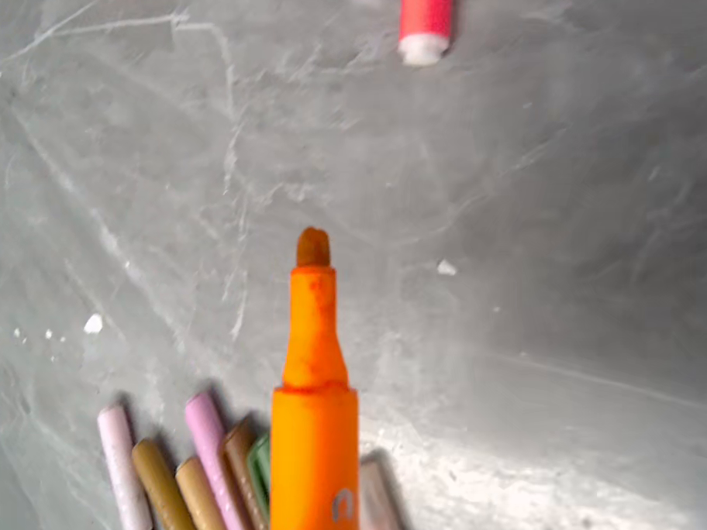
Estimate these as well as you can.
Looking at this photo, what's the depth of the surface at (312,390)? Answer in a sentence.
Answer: That's 3.2 inches.
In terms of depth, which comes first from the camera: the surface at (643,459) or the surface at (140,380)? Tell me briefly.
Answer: the surface at (643,459)
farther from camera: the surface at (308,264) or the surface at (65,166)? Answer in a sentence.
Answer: The surface at (65,166) is deeper.
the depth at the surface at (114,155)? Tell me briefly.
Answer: Estimated at 9.3 inches.
